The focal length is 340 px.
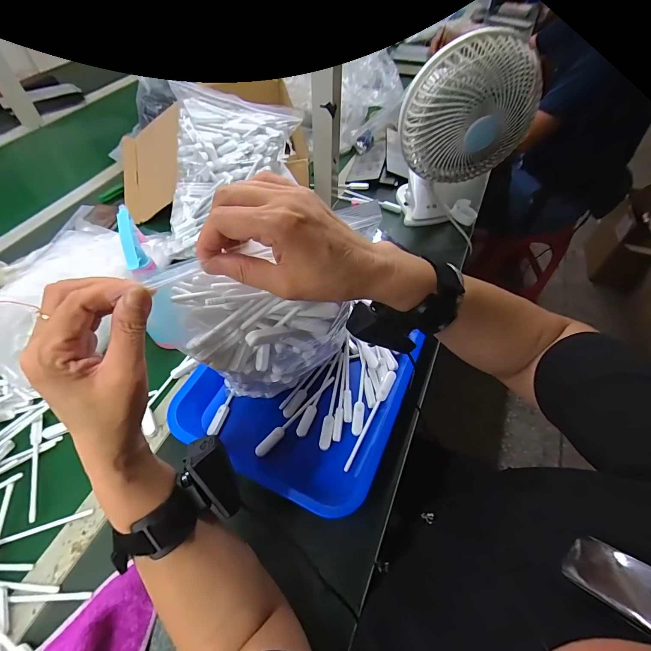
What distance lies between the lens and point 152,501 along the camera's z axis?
0.256 m

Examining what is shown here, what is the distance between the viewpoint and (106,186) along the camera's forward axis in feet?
2.521

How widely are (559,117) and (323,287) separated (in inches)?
47.27

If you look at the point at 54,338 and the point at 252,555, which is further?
the point at 252,555

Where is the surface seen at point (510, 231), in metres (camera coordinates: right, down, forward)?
(0.658, -0.333, 1.210)

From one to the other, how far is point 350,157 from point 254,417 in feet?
2.362

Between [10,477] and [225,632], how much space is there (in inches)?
12.95

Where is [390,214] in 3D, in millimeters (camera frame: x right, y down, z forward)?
(143, -245, 751)

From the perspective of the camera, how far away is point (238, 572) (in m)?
0.292

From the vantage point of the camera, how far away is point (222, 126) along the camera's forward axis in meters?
0.568

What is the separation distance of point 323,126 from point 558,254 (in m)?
1.081

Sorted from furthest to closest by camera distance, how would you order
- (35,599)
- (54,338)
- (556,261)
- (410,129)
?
(556,261), (410,129), (35,599), (54,338)

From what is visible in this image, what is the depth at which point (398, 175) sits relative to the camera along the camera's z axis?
0.787 meters

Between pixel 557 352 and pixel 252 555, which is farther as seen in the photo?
pixel 557 352

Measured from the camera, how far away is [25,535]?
387 millimetres

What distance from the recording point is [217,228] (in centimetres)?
21.9

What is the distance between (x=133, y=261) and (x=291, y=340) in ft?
0.775

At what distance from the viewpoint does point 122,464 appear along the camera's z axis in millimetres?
240

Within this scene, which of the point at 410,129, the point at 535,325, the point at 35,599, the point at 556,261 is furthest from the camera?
the point at 556,261

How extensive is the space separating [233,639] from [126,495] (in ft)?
0.491

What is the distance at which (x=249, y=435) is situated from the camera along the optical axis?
0.451m

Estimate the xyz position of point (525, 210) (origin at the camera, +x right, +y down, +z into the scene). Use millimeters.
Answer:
(666, -382, 1130)

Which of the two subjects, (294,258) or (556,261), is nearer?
(294,258)
